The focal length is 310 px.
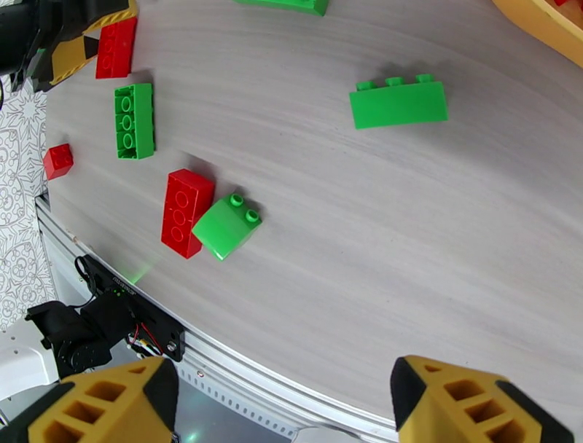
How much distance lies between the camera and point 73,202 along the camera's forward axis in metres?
0.343

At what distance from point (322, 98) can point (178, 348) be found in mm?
307

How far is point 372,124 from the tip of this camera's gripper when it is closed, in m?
0.115

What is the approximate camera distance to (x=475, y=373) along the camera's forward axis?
0.068 metres

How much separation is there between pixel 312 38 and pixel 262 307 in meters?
0.208

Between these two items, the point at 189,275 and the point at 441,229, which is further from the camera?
the point at 189,275

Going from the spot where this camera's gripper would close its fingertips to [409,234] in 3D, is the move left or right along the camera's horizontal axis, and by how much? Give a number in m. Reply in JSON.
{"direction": "right", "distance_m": 0.073}

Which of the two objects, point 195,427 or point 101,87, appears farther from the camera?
point 195,427

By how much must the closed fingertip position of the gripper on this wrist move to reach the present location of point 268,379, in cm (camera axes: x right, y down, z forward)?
(-2.3, 11.3, 20.0)

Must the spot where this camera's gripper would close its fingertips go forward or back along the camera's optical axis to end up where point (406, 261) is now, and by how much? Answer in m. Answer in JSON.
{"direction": "forward", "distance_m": 0.099}

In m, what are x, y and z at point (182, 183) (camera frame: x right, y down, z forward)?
(-0.077, -0.030, 0.213)

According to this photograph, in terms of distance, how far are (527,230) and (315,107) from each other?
0.156m

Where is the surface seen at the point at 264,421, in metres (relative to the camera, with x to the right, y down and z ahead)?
(-0.031, 0.250, 0.328)

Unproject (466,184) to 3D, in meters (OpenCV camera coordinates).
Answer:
(0.104, -0.023, 0.156)

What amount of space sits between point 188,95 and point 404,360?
22.0cm

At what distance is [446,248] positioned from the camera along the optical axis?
0.174m

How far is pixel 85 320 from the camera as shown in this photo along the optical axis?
0.288 m

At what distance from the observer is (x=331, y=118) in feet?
0.580

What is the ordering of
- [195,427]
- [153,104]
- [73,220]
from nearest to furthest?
[153,104] → [73,220] → [195,427]

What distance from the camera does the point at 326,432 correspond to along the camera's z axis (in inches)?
10.90

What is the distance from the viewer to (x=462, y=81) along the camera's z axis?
136mm

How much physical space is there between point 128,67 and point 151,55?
28 mm

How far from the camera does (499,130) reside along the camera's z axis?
136mm

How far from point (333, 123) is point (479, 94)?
92 millimetres

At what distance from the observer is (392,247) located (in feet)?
0.621

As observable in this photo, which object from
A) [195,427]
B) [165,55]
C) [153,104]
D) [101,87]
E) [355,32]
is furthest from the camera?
[195,427]

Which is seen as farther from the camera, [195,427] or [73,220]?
[195,427]
